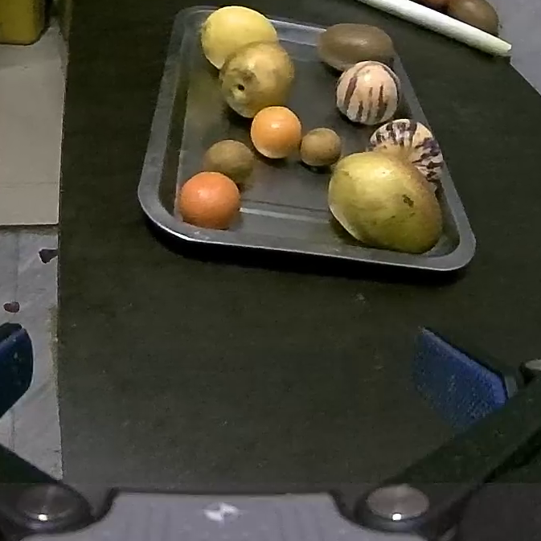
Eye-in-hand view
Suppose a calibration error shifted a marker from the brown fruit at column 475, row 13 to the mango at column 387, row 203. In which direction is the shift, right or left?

left

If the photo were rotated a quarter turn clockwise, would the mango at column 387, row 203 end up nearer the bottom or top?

bottom

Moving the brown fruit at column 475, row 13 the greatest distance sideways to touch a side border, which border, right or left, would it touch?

left

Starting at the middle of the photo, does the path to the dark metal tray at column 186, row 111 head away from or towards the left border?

towards

